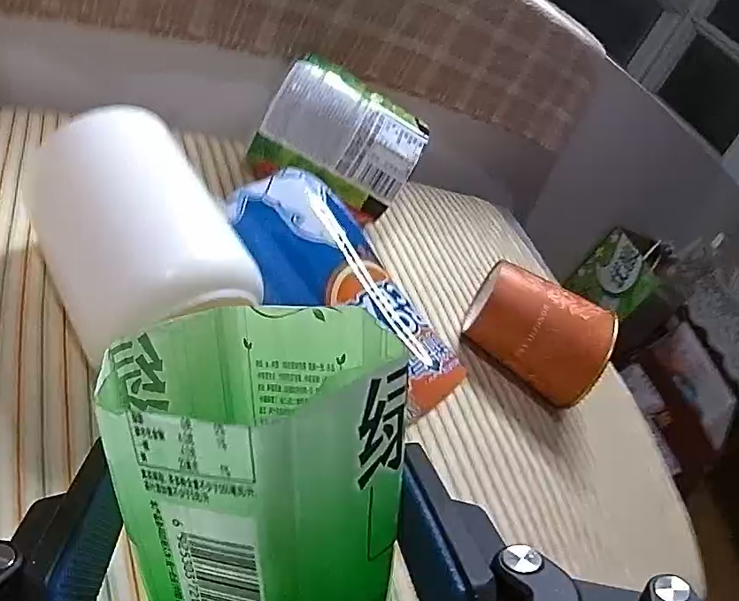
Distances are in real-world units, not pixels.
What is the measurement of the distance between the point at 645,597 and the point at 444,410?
220mm

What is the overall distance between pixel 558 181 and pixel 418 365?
518mm

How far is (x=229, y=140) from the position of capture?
36.9 cm

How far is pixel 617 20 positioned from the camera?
159.4 cm

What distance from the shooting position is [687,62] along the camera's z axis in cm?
174.6

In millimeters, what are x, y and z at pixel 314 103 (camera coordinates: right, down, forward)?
(-29, -117, 308)

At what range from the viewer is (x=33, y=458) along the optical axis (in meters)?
0.159

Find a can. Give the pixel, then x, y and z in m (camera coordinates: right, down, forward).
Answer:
[342,135], at (-0.014, -0.098, 0.317)

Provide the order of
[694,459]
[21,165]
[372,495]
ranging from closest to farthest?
[372,495] → [21,165] → [694,459]

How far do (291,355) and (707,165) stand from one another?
0.941 metres

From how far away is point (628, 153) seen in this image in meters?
0.657

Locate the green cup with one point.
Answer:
(266, 534)

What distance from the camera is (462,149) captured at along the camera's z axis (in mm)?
516

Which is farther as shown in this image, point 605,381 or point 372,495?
point 605,381

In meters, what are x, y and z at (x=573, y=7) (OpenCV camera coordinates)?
(0.685, -0.900, 1.456)

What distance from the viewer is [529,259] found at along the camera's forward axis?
0.488 meters

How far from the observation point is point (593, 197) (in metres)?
0.709

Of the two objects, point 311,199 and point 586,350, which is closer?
point 311,199

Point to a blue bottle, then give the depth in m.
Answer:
(324, 259), 0.224 m

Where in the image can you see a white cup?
(138,224)

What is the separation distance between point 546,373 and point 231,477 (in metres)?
0.278
